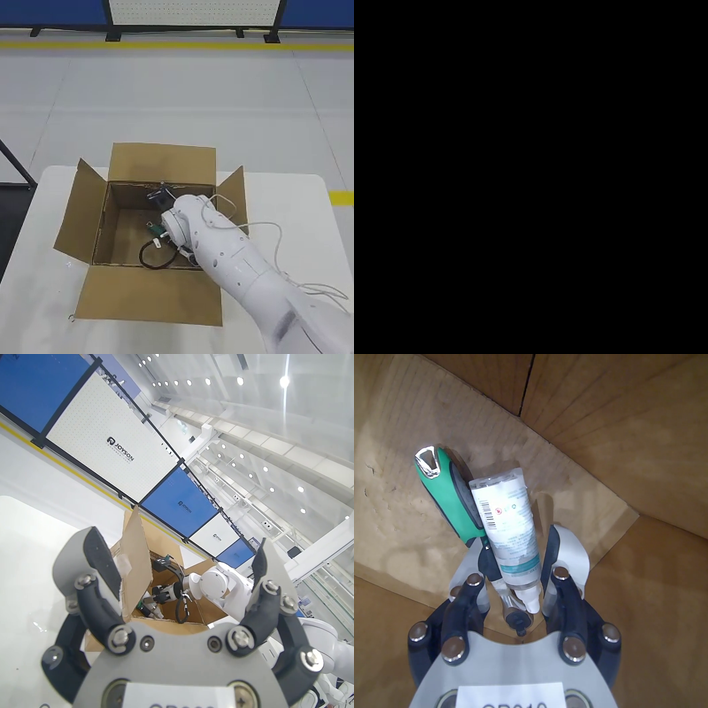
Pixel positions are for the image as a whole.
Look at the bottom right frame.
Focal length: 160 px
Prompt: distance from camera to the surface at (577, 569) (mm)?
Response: Its depth is about 93 mm.

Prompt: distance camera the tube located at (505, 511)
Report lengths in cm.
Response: About 11.4 cm from the camera.

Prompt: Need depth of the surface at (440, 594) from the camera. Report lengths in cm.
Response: Around 18.2 cm.

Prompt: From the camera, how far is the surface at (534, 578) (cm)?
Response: Around 14.1 cm.

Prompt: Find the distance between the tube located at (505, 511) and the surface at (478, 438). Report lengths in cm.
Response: The distance is about 6.5 cm.

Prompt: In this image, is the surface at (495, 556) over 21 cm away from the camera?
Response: no

